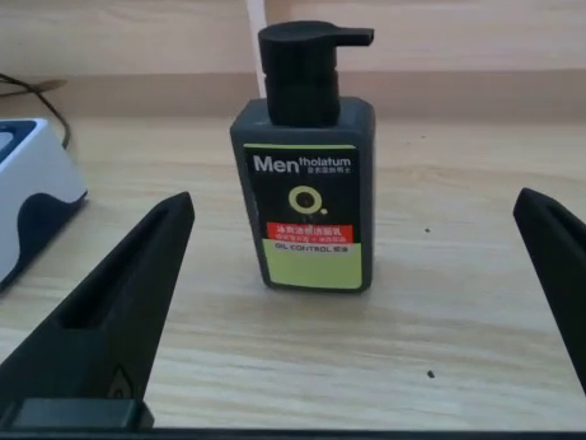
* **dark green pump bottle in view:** Yes.
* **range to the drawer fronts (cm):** Not in frame.
